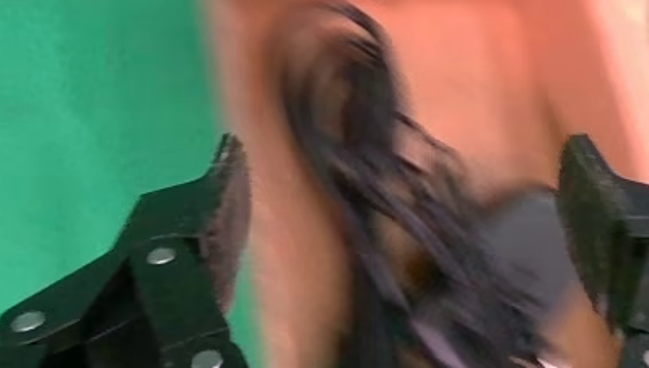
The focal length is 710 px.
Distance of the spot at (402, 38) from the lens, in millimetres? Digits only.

364

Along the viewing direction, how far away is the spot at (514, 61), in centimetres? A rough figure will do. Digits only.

39

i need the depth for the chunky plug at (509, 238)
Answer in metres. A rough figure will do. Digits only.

0.35

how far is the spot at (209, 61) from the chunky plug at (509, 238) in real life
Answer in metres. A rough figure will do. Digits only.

0.17

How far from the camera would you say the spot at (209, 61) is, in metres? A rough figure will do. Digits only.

0.32

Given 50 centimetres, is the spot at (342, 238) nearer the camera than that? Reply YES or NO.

YES.

